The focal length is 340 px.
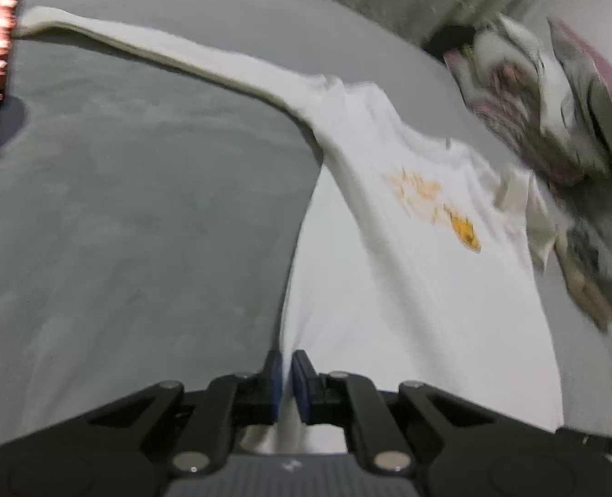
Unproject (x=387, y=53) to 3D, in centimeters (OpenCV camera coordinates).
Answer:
(22.8, -54.4, 81.2)

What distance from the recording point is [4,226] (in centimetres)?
13.5

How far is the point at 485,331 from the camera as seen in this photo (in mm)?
269

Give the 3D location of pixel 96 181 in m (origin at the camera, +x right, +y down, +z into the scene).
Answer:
(-0.131, -0.045, 0.182)

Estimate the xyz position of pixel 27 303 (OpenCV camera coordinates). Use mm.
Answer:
(-136, 23, 123)

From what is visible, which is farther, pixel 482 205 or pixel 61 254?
pixel 482 205

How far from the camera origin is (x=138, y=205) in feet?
0.615

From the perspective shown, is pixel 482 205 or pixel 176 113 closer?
pixel 176 113

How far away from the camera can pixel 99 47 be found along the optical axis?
0.889ft

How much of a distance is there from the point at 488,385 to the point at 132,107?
368 mm

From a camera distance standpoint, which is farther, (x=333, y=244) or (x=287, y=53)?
(x=287, y=53)

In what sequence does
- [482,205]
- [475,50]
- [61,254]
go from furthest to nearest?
[475,50] → [482,205] → [61,254]

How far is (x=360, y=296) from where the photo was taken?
0.706ft

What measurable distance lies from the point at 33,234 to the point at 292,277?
157 millimetres

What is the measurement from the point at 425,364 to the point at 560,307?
0.395m

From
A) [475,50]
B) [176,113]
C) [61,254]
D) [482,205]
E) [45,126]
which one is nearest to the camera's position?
[61,254]

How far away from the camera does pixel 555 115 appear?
74.8cm

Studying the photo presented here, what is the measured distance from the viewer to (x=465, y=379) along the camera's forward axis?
0.217 m

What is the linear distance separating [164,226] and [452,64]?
6.130 ft

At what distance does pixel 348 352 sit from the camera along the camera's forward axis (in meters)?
0.189

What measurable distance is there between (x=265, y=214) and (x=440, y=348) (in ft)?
0.508

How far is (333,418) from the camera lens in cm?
9.7
